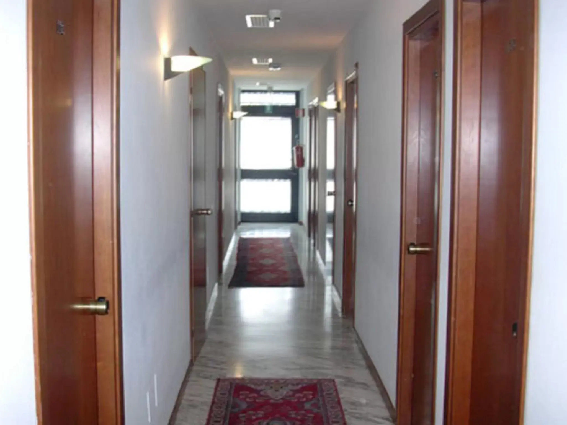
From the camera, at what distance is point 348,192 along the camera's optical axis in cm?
605

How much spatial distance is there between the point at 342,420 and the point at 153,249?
1488 mm

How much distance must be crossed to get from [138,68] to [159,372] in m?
1.48

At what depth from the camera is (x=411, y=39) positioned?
11.2 feet

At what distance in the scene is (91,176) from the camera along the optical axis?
224 cm

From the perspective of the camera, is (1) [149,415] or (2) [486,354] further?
(1) [149,415]

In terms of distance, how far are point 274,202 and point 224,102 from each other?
16.4 feet

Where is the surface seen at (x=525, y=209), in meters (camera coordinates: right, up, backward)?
(0.67, 0.01, -1.83)

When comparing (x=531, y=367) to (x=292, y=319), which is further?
(x=292, y=319)

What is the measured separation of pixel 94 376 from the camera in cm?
229

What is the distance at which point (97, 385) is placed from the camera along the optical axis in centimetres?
233

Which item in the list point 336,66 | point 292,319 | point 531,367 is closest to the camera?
point 531,367

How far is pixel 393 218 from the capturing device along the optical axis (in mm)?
3773

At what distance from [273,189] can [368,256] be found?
865 cm

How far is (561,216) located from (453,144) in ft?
3.14

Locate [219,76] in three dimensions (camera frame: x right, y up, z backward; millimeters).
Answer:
(-733, 1573, -7574)

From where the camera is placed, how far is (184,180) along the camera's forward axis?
4.21 meters

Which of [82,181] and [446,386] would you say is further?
[446,386]

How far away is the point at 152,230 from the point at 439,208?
1313 mm

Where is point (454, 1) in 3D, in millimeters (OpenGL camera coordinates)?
(666, 821, -2553)

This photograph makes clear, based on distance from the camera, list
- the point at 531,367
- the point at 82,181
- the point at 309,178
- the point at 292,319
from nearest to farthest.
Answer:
the point at 531,367, the point at 82,181, the point at 292,319, the point at 309,178

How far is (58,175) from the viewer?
1841mm

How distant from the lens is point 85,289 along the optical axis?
2186 millimetres
